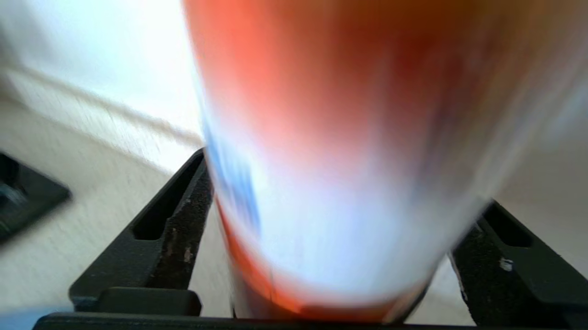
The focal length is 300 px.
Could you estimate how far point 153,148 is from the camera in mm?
271

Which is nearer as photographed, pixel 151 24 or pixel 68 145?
pixel 151 24

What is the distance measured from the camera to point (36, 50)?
0.941 feet

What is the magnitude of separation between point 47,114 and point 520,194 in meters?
0.431

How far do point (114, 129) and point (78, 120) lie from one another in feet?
0.176

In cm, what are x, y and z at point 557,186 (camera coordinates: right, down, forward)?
(13.2, 0.9, 14.8)

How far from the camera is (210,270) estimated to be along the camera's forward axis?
200 millimetres

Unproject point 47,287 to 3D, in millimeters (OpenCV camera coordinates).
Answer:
(-156, 75, 187)

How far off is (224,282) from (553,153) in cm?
19.6

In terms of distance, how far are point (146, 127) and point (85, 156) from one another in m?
0.073

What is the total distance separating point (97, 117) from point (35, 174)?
0.074 m

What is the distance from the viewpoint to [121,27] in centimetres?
22.2

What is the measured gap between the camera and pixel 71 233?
0.217m

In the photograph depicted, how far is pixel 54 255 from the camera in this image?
0.203m

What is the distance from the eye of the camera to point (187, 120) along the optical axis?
249mm

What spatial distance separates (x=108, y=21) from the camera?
22.5 cm

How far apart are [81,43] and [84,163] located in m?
0.105

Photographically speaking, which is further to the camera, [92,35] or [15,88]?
[15,88]

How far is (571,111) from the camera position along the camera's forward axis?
12.9 centimetres

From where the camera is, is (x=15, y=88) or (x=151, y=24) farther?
(x=15, y=88)

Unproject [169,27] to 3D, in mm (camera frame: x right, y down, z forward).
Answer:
(-85, -96, 202)
